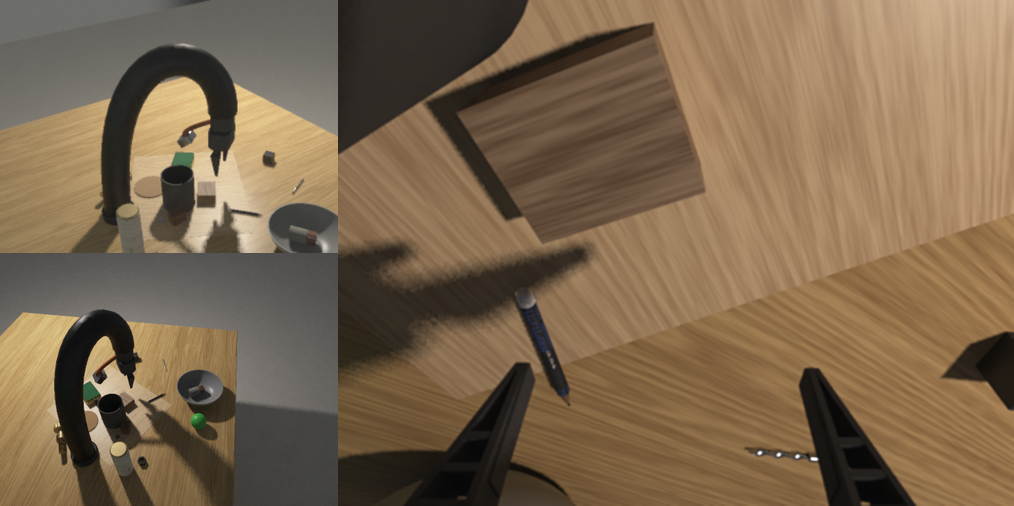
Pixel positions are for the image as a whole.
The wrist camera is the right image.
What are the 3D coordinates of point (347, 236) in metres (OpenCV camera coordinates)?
(-0.137, -0.007, 0.176)

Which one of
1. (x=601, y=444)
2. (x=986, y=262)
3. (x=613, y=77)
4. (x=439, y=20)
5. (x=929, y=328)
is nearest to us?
(x=439, y=20)

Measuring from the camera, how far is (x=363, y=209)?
16.8 cm

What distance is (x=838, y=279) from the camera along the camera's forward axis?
0.199 m

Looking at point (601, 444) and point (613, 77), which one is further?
point (601, 444)

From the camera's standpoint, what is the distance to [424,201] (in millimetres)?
167

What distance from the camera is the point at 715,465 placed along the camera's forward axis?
29.7 centimetres

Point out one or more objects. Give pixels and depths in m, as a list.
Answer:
- pen (543,342): 0.207 m
- block (589,136): 0.128 m

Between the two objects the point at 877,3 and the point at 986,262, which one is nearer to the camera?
the point at 877,3

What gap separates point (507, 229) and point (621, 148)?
7.4cm

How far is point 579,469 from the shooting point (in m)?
0.294

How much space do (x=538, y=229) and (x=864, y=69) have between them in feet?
0.409

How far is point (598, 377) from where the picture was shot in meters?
0.235

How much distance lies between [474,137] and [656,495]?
0.296m

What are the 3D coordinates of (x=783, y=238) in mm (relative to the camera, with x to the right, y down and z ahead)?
(47, -6, 183)

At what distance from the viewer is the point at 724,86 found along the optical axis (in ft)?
0.476

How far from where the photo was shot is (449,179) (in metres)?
0.162

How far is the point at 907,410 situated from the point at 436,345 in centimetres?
27.7
